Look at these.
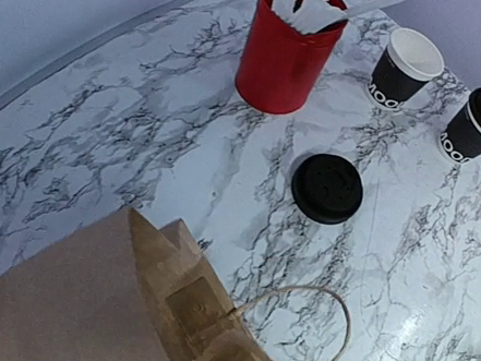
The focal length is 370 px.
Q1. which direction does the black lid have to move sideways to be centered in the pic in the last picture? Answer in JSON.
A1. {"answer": "left"}

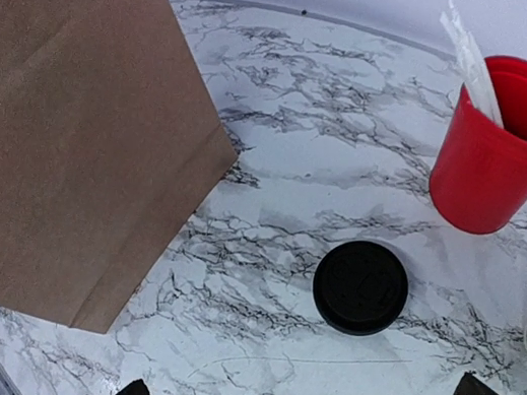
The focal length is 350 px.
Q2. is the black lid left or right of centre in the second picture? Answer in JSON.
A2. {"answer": "right"}

